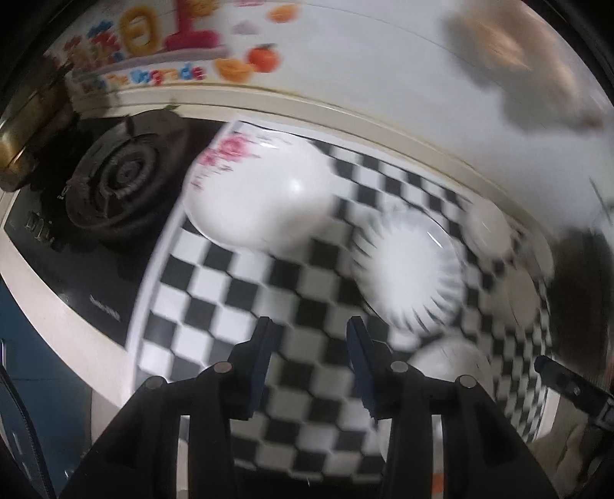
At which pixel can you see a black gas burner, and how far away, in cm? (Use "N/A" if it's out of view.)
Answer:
(x=122, y=184), 28.9 cm
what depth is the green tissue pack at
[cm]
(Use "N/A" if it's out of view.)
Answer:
N/A
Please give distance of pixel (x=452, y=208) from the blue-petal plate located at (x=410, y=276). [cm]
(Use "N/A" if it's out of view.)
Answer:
Straight line: 19.3 cm.
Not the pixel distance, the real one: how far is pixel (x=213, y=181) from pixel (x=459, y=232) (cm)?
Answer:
Close to 44.4 cm.
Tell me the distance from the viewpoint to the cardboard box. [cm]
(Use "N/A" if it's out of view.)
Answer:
N/A
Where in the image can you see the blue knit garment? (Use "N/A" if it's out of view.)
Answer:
N/A
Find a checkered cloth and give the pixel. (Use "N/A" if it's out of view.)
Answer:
(x=215, y=307)
